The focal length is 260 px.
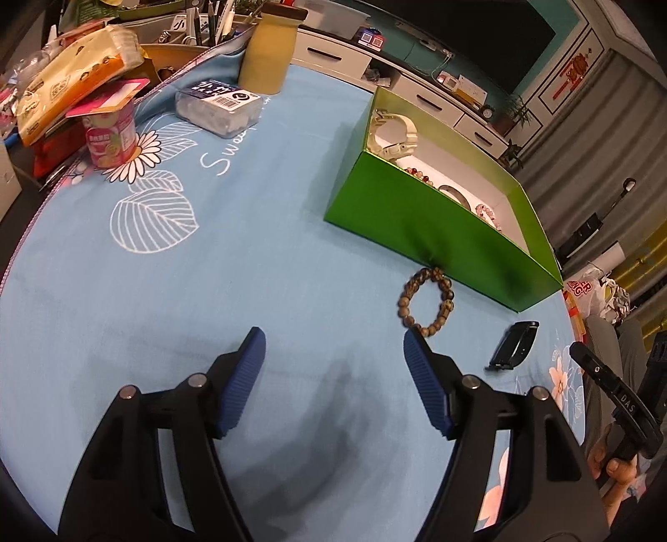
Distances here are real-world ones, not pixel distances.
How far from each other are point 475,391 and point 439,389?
1.3 centimetres

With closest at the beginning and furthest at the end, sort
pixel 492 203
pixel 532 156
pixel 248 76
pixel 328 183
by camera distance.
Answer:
pixel 328 183 → pixel 248 76 → pixel 492 203 → pixel 532 156

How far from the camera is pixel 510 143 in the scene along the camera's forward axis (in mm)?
1928

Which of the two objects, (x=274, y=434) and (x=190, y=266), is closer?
(x=274, y=434)

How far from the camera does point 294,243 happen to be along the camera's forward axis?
0.19 m

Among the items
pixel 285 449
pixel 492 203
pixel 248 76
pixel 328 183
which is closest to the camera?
pixel 285 449

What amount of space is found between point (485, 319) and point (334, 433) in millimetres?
194

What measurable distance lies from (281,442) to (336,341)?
0.07 meters

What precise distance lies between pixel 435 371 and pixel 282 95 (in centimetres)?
38.1

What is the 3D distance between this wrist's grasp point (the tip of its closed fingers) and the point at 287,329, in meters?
0.04

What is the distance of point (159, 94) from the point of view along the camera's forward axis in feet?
0.58

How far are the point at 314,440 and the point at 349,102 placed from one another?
1.502 ft

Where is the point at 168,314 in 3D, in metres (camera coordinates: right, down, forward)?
(-0.098, 0.030, 0.127)

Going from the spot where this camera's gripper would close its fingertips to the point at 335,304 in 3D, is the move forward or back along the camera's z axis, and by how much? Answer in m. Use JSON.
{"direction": "forward", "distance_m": 0.045}

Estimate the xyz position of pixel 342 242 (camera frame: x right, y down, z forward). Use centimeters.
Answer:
(0.8, -1.8, 20.7)

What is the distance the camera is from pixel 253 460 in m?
0.10

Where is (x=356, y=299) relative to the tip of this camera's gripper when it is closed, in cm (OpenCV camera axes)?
(1.7, -0.9, 5.4)

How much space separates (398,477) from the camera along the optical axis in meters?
0.12

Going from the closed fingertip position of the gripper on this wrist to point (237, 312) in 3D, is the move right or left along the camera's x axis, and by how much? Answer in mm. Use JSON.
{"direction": "left", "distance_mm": 58}

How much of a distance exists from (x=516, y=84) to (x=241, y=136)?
2.54 m

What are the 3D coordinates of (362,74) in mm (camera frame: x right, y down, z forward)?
(196, -1305, 1401)

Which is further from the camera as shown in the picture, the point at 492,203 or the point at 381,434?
the point at 492,203

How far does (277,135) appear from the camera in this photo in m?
0.25

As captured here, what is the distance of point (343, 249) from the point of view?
0.20 meters

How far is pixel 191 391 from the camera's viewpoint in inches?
2.56

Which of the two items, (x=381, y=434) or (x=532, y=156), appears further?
(x=532, y=156)

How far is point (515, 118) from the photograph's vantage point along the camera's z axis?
168.6 cm
